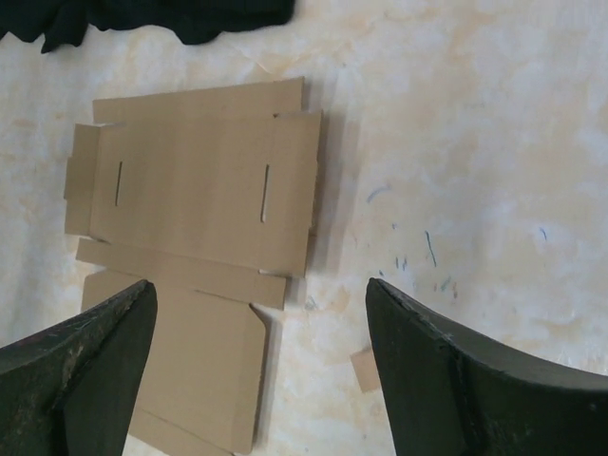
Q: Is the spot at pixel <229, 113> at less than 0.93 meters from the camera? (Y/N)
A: Y
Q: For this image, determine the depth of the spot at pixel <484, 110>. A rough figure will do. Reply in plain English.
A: Depth: 0.28 meters.
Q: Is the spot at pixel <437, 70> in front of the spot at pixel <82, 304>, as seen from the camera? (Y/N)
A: Y
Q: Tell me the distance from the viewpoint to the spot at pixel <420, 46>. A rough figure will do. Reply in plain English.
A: 0.30 meters, roughly.
